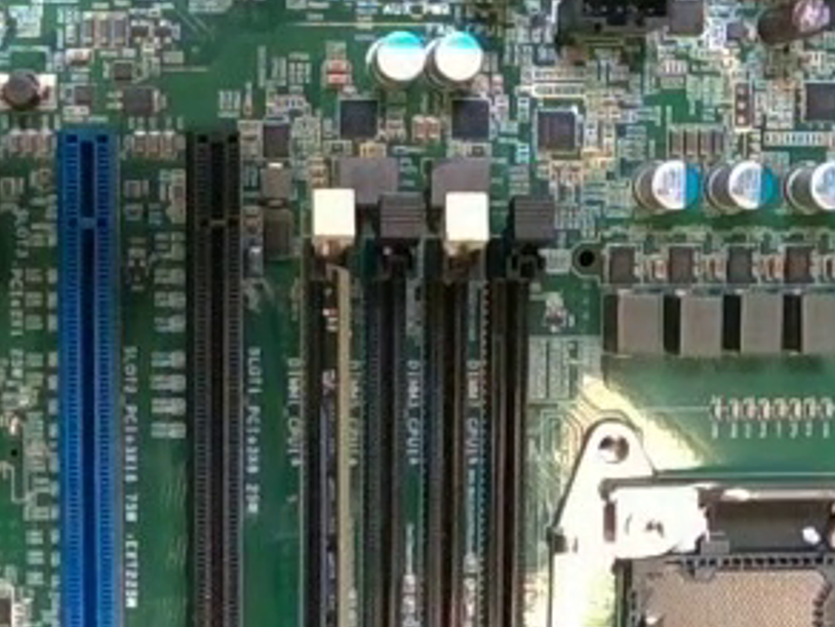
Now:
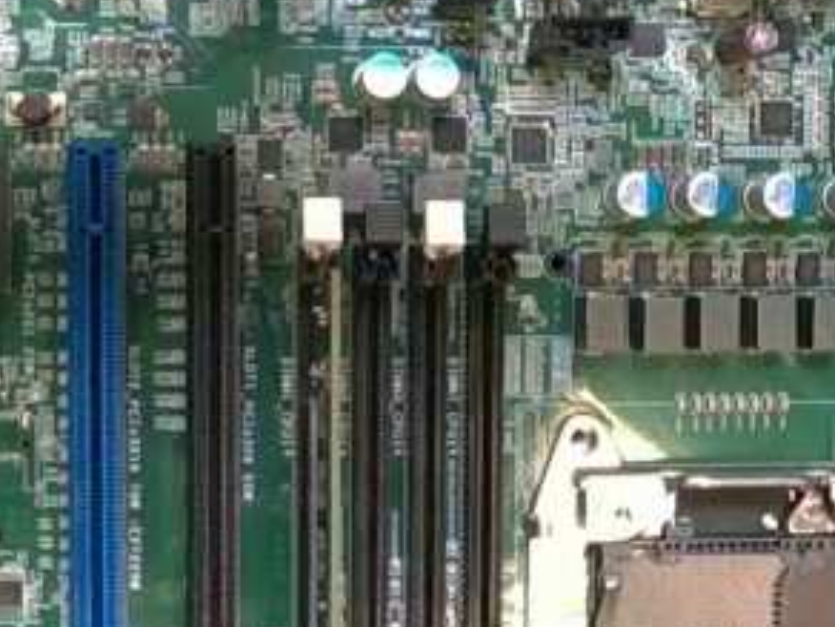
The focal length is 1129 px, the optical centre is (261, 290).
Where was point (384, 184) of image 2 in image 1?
[400, 173]
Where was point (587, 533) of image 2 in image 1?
[616, 549]
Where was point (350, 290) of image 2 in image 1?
[361, 288]
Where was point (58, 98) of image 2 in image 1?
[47, 80]
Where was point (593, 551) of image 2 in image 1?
[621, 567]
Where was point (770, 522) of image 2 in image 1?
[812, 536]
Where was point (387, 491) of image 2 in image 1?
[401, 502]
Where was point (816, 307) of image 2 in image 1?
out of view
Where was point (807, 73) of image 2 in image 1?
out of view
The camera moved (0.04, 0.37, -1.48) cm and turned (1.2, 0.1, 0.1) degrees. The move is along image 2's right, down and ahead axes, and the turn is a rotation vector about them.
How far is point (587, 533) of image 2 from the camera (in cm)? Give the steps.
In image 1: (616, 549)
Lens distortion: small
Corrected for the turn = (616, 549) rotated by (-1.2, -0.1, -0.1) degrees = (616, 573)
Parallax in y = 573 − 533 = 40 px
Pixels from centre = 573 − 290 = 283 px
Depth = (focal length × move down − pixels from centre × move ahead) / parallax = (1129 × 0.37 − 283 × (-1.48)) / 40 = (417.73 − (-418.84)) / 40 = 836.57 / 40 = 20.9 cm
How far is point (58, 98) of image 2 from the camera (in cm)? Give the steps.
In image 1: (47, 80)
Lens distortion: small
Corrected for the turn = (47, 80) rotated by (-1.2, -0.1, -0.1) degrees = (45, 105)
Parallax in x = 45 − 58 = -13 px
Pixels from centre = 45 − 261 = -216 px
Depth = (focal length × move right − pixels from centre × move ahead) / parallax = (1129 × 0.04 − (-216) × (-1.48)) / (-13) = (45.16 − 319.68) / (-13) = -274.52 / (-13) = 21.1 cm
